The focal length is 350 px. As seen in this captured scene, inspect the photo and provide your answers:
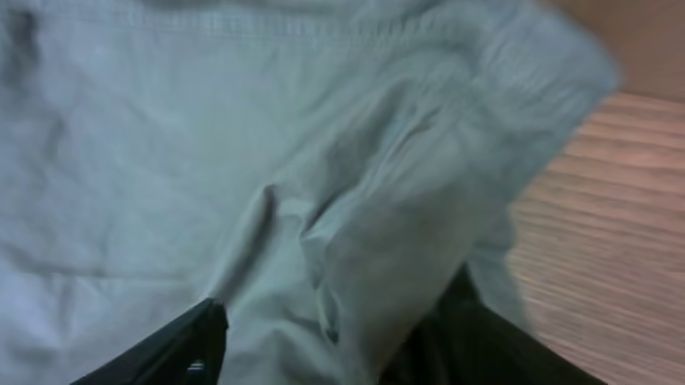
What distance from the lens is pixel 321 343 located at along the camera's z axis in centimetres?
16.7

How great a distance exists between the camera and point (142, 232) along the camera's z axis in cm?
20.6

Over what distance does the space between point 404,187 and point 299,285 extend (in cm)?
7.4

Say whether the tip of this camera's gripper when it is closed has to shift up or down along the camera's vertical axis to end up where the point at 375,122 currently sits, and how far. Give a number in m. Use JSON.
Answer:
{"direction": "up", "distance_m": 0.072}

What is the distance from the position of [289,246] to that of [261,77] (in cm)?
10.6

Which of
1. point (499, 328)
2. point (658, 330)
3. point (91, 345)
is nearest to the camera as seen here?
point (499, 328)

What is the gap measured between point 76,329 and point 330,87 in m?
0.20

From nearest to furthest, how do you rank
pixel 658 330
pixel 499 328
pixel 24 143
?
pixel 499 328
pixel 658 330
pixel 24 143

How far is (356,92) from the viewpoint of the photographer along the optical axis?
0.20 m

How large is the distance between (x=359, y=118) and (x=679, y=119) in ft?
0.51

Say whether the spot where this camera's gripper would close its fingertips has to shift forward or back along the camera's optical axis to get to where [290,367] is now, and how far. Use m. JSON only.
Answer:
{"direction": "forward", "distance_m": 0.075}

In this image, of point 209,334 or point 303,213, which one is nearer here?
point 209,334

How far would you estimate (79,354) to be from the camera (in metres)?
0.20

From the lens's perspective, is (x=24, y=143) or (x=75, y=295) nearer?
(x=75, y=295)

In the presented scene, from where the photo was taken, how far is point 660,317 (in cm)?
15.2

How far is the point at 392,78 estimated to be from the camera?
18.8cm

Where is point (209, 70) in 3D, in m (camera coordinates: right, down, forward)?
(-0.084, -0.078, 0.222)

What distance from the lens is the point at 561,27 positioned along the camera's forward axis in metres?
0.14

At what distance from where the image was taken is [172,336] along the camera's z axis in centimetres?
6.9

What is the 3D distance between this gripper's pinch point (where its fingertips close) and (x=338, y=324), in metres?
0.07

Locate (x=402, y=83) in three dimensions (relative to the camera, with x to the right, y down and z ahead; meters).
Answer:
(0.034, -0.057, 0.185)

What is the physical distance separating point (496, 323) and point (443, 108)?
0.12m

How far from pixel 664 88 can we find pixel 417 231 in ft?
0.45

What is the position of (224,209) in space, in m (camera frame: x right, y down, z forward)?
(-0.066, 0.011, 0.200)

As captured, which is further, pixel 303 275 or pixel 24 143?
pixel 24 143

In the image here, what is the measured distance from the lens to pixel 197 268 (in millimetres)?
195

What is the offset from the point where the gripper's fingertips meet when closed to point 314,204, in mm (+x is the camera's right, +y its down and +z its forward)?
(-13, -27, 93)
